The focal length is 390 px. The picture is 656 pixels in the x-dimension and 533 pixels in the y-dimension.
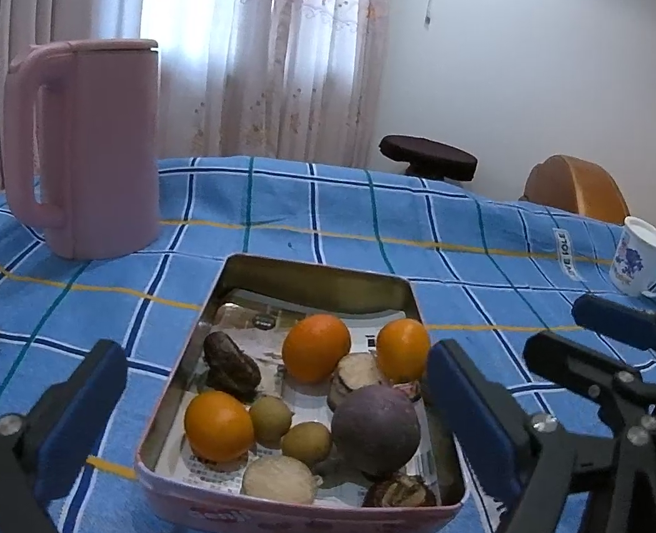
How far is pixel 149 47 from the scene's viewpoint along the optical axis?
0.28 meters

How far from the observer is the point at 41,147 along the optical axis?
0.873 feet

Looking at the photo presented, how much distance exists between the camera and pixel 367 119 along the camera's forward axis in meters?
2.42

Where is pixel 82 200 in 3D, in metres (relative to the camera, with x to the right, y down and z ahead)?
(-0.224, -0.058, 0.295)

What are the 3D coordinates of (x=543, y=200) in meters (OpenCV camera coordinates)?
(1.092, -0.301, 1.683)

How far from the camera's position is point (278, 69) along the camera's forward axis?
1.42m

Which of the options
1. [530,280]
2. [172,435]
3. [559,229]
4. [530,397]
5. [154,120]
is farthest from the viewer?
[559,229]

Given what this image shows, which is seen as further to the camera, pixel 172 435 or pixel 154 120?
pixel 154 120

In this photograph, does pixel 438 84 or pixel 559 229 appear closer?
pixel 559 229

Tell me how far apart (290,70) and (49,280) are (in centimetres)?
153.6

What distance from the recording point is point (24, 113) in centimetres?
20.6

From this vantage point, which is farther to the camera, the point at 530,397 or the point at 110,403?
the point at 530,397

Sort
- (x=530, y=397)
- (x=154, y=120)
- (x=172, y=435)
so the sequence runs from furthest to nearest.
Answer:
(x=154, y=120) > (x=530, y=397) > (x=172, y=435)

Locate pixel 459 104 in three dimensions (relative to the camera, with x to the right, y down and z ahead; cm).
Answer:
(92.9, -107.2, 233.7)

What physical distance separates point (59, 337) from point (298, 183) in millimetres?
329

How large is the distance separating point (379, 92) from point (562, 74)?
1.32m

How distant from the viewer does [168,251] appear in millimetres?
360

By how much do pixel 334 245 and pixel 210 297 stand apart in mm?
213

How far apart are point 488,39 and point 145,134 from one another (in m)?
2.56

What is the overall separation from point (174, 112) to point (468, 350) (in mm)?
1169

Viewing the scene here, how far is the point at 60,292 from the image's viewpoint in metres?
0.27

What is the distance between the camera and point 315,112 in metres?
1.87

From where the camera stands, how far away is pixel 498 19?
1976mm
